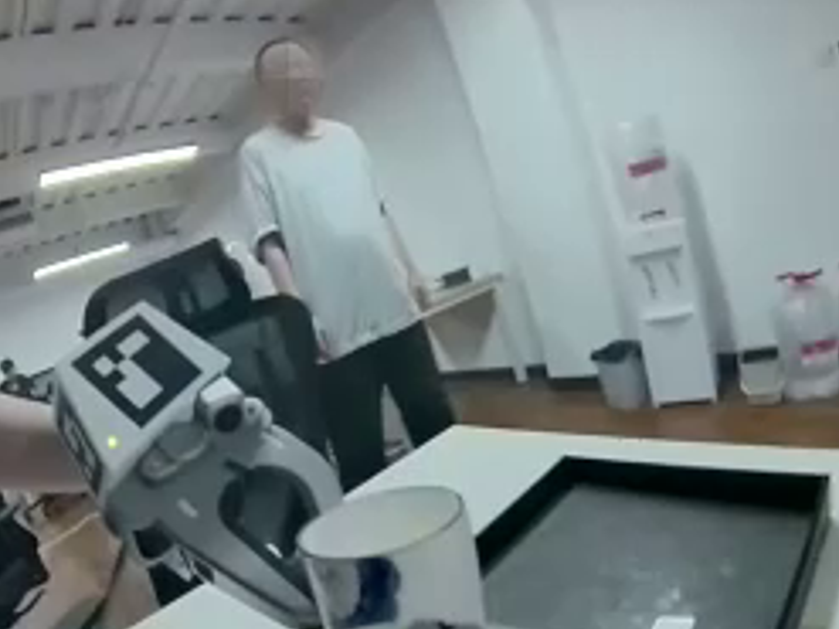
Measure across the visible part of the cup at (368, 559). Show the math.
Actual size ≈ 6.8 cm
Endpoints: (308, 564), (474, 551)
Size in pixels = √((474 − 308)² + (564 − 551)²) = 167 px
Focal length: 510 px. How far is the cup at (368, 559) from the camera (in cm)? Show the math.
Distance from the camera = focal length × actual size / size in pixels = 510 × 6.8 / 167 = 20.8 cm
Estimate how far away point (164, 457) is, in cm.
25.2
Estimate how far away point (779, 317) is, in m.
2.110
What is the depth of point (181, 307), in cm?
94.5
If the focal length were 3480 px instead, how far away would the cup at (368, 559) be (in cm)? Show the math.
Distance from the camera = focal length × actual size / size in pixels = 3480 × 6.8 / 167 = 141.7 cm
